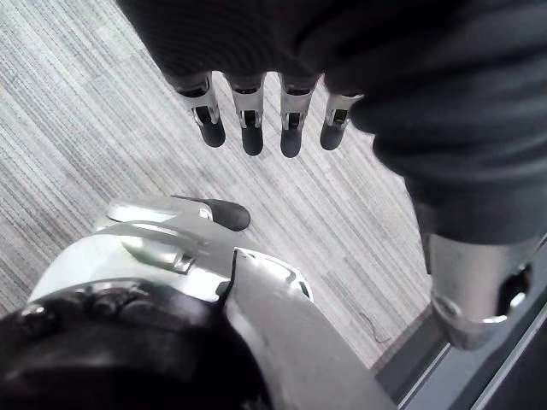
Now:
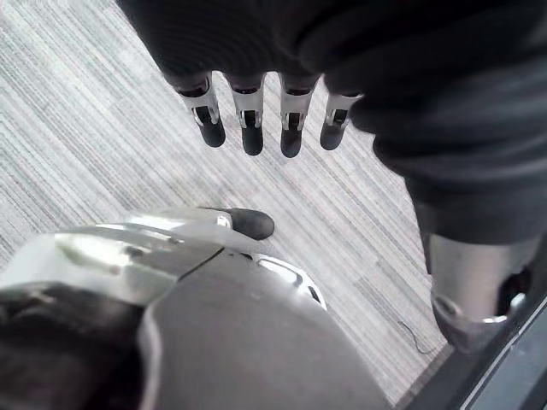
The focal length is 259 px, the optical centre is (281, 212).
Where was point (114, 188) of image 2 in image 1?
[86, 170]
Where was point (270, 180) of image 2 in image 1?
[248, 173]
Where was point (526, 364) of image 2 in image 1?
[468, 354]
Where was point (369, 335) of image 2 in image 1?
[333, 324]
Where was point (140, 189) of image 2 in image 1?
[113, 173]
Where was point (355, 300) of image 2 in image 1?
[322, 292]
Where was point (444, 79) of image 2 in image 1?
on the gripper
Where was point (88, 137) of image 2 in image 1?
[59, 115]
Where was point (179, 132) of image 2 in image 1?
[158, 118]
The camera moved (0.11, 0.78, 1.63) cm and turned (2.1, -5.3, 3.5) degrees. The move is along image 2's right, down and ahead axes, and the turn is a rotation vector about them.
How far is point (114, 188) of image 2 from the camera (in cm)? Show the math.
In image 1: (86, 170)
Lens distortion: small
With the camera's turn undone = (86, 170) rotated by (-2.1, 5.3, -3.5) degrees = (120, 192)
Disparity in x = 120 - 114 = 6 px, too small to triangulate
Estimated depth ~ 51.4 cm
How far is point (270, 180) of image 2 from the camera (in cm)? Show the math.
In image 1: (248, 173)
Lens distortion: small
With the camera's turn undone = (248, 173) rotated by (-2.1, 5.3, -3.5) degrees = (270, 184)
Disparity in y = 184 - 180 = 4 px, too small to triangulate
Estimated depth ~ 56.0 cm
